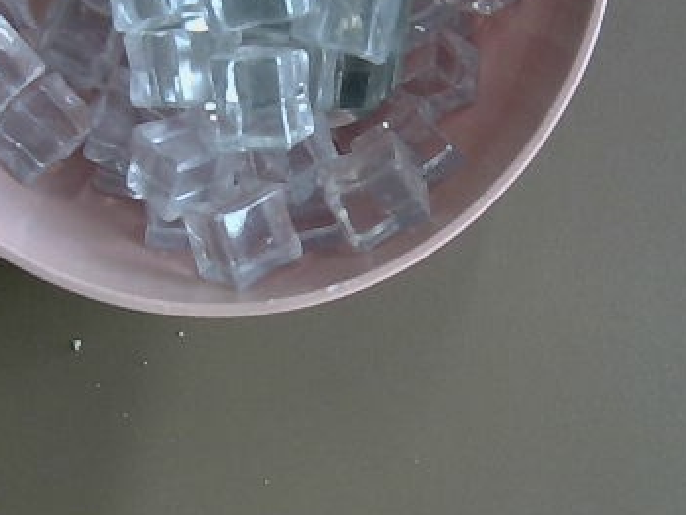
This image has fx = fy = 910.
The estimated depth of point column 181, row 101 from the camera is 0.237 meters.
Point column 181, row 101 lies at a distance from point column 368, row 366 of about 0.131 meters.
Between point column 368, row 366 and point column 77, row 278, the one more in the foreground is point column 77, row 278.
The distance from the camera to point column 173, row 168 is 0.241 meters.
The scene depth at point column 59, row 181 is 0.275 meters.
In this image, point column 535, row 166 is behind point column 545, row 50 by roughly 0.075 meters.
